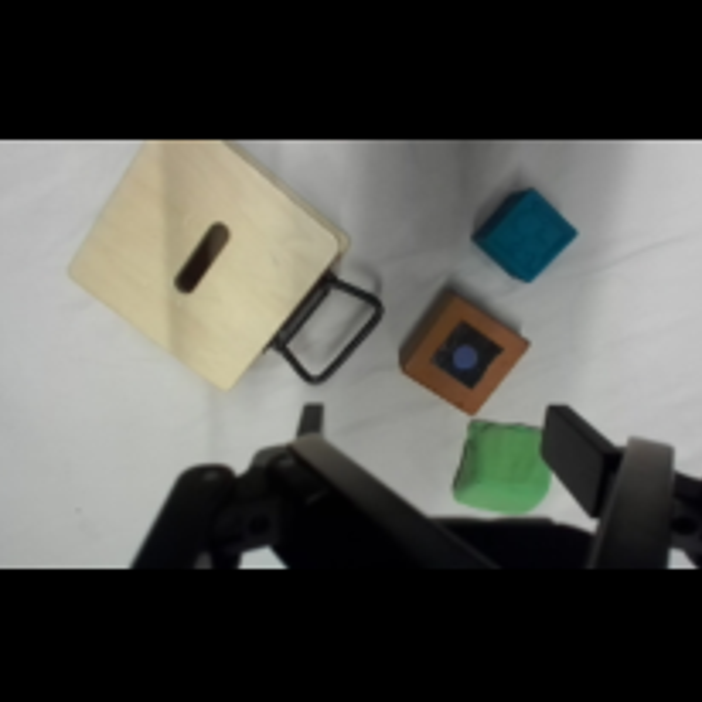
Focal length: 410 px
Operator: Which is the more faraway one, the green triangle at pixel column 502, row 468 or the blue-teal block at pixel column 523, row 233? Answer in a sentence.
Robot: Of the green triangle at pixel column 502, row 468 and the blue-teal block at pixel column 523, row 233, the one with the larger depth is the green triangle.
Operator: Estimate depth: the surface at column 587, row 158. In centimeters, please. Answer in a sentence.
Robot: The distance between the lens and the surface at column 587, row 158 is 37.2 centimeters.
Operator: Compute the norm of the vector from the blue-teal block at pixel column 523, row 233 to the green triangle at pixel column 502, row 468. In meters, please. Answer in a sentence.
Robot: A straight line from the blue-teal block at pixel column 523, row 233 to the green triangle at pixel column 502, row 468 would be 0.227 meters long.
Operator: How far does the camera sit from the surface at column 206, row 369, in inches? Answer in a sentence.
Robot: The camera is separated from the surface at column 206, row 369 by 12.9 inches.
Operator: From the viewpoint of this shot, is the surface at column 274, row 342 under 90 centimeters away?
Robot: yes
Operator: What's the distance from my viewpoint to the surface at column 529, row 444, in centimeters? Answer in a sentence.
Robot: Measured from the camera, the surface at column 529, row 444 is 42.2 centimeters away.
